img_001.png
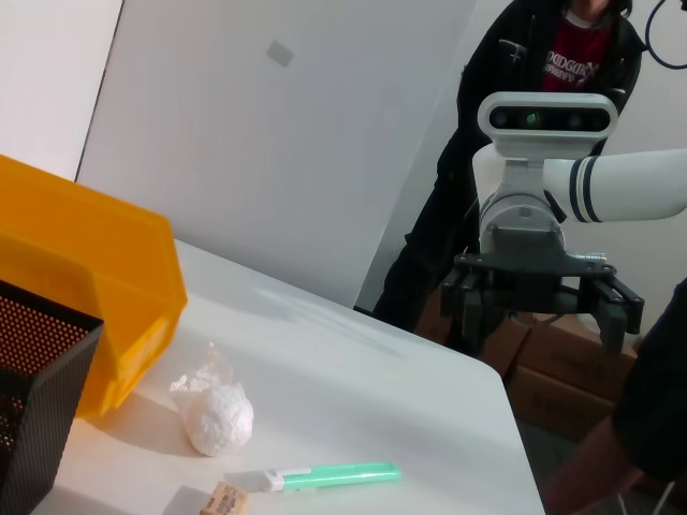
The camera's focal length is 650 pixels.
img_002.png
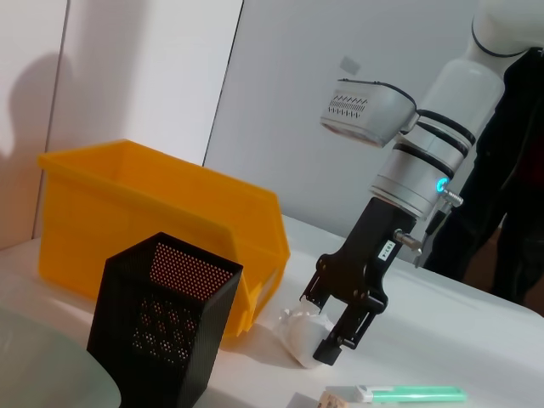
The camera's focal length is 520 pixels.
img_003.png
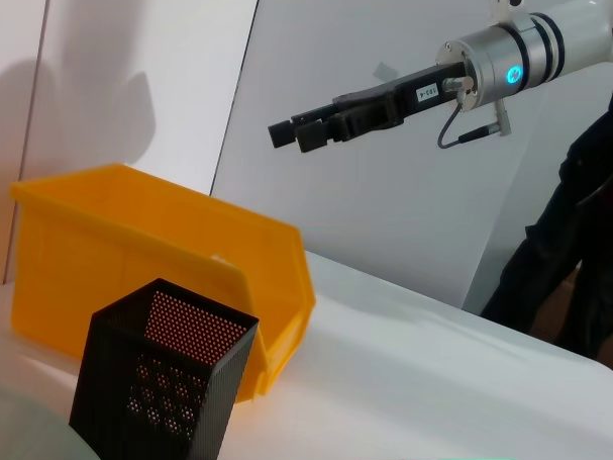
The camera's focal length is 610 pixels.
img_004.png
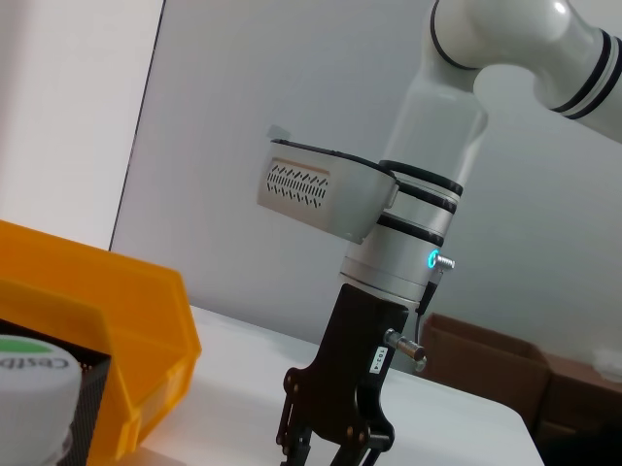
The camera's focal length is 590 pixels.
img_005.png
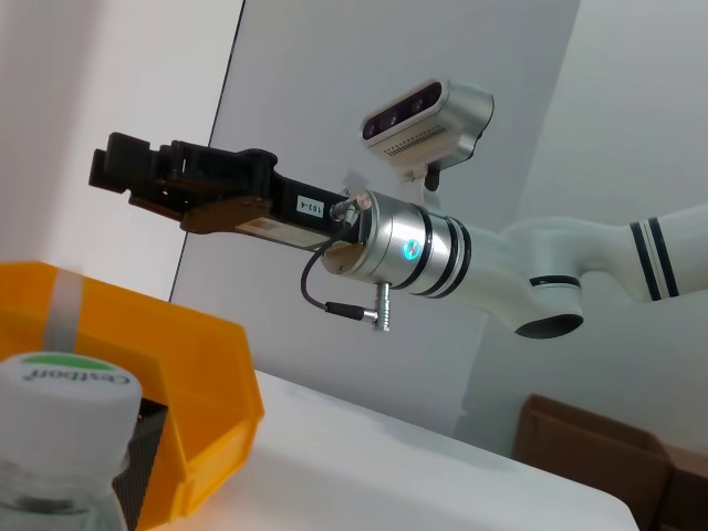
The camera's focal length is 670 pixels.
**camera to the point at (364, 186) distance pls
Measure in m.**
about 0.84 m

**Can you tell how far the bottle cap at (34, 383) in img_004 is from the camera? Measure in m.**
about 0.13 m

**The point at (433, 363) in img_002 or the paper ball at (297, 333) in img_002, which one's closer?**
the paper ball at (297, 333) in img_002

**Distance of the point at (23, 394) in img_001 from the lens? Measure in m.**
about 0.28 m

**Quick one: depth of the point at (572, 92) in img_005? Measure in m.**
about 2.41 m

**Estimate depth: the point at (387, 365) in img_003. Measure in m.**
about 0.61 m

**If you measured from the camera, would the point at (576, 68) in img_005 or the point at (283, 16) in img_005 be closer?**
the point at (283, 16) in img_005

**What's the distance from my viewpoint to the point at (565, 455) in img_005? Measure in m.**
about 2.48 m

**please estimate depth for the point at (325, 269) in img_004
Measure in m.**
about 0.84 m

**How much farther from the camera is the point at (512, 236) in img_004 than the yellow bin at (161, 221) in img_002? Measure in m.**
2.15 m

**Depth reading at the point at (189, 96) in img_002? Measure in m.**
about 0.78 m

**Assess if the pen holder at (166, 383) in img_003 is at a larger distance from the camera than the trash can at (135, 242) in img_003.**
no

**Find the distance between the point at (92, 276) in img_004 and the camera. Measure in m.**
about 0.50 m

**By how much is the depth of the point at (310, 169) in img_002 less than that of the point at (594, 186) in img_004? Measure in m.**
1.62 m

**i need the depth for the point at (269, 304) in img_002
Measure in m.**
about 0.57 m

